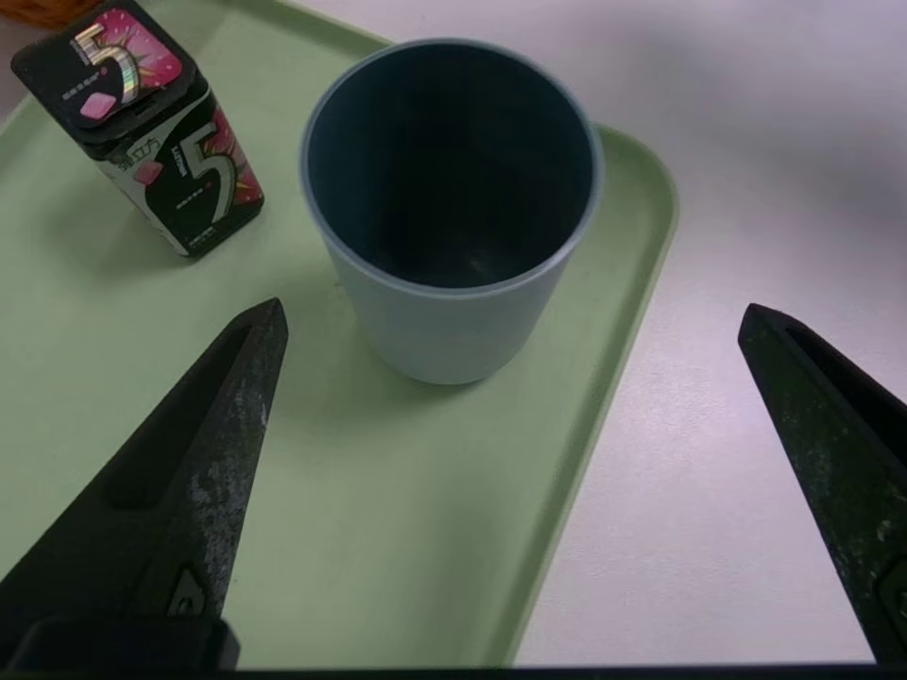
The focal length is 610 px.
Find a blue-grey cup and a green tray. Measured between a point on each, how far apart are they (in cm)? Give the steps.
Blue-grey cup: pixel (450, 208), depth ≈ 21.9 cm
Green tray: pixel (7, 377), depth ≈ 22.7 cm
Difference in the image plane ≈ 17.8 cm
Depth difference = 22.7 − 21.9 = 0.8 cm
Straight-line distance = √(difference in the image plane² + depth difference²) = √(17.8² + 0.8²) = 17.8 cm
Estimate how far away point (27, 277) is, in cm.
23.9
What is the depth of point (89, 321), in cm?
23.5
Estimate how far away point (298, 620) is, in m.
0.207
